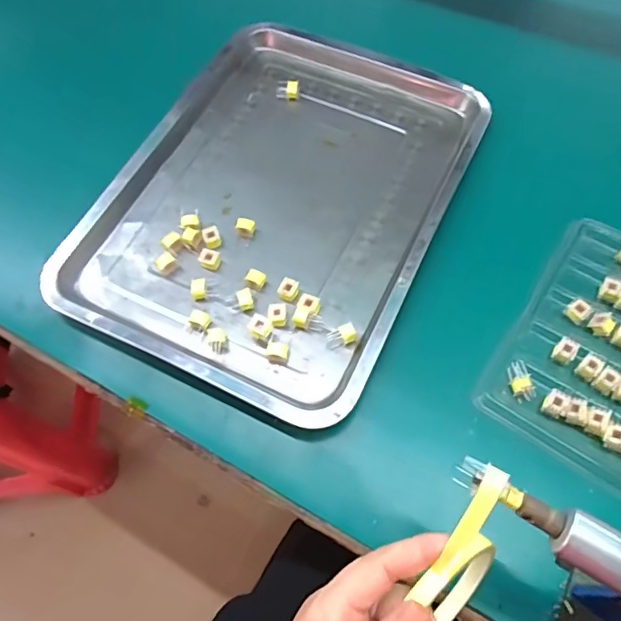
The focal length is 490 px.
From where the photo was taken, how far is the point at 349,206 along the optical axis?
466 mm

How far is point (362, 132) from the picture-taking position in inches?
19.91

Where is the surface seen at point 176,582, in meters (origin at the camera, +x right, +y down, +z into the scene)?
(-0.277, 0.561, 1.015)

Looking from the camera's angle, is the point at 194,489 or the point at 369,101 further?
the point at 194,489

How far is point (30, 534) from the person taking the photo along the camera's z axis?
3.250 feet

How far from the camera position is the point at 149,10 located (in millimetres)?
1187

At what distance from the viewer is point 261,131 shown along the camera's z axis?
0.509 meters

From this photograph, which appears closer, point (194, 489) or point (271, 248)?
point (271, 248)

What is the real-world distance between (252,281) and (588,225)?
0.298 m

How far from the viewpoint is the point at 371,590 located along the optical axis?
245 mm

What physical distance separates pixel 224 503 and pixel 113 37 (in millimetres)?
1087

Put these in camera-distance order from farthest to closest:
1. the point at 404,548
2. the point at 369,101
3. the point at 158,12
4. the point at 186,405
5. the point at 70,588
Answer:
the point at 158,12 > the point at 70,588 > the point at 369,101 > the point at 186,405 > the point at 404,548

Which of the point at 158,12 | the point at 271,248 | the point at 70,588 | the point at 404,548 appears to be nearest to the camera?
the point at 404,548

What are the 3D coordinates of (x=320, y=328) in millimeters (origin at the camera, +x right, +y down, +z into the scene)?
(8, 15, 408)

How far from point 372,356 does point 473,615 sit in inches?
7.20

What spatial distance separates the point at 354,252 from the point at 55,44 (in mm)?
1016

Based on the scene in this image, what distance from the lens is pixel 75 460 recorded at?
975 millimetres

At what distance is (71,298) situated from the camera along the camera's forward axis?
0.423m

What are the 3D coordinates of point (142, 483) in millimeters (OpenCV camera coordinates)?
(-352, 362, 1033)

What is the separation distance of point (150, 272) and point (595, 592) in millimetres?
407

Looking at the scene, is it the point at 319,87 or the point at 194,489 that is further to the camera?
the point at 194,489

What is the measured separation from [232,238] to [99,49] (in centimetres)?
96.6

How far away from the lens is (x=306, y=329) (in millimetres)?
406
